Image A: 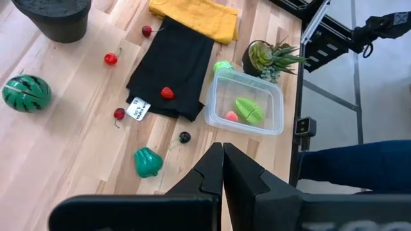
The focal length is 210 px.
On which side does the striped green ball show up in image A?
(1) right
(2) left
2

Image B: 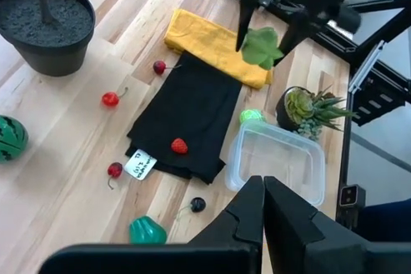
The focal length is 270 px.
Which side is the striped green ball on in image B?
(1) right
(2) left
2

